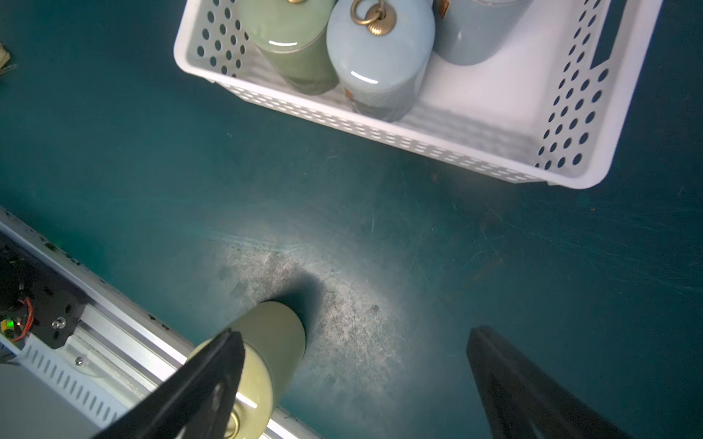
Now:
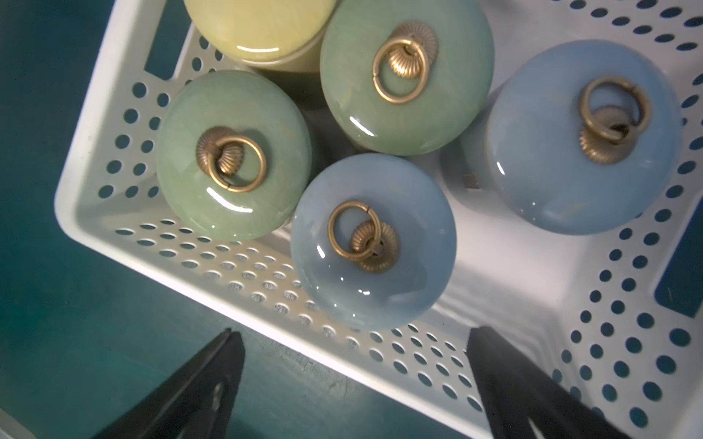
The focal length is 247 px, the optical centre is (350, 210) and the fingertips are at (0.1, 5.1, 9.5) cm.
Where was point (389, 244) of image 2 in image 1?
[389, 13]
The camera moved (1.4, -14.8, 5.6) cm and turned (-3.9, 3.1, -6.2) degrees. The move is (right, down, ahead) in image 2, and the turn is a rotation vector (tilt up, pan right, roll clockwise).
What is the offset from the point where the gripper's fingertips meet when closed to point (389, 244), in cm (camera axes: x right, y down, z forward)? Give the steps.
Same point in image 1: (389, 13)
Lens distortion: small, but non-square pixels can throw off triangulation
Estimated depth ≈ 10.7 cm
Right of the camera = (x - centre x) · depth / focal length = (389 - 350) · 10.7 / 247 = 1.7 cm
Down from the camera = (y - centre y) · depth / focal length = (244 - 210) · 10.7 / 247 = 1.5 cm
Offset = (right, down, depth) - fingertips = (1.7, 1.5, 10.7) - (0.1, 5.1, 9.5) = (1.6, -3.6, 1.2) cm
Would closing now pinch that exact spot? no
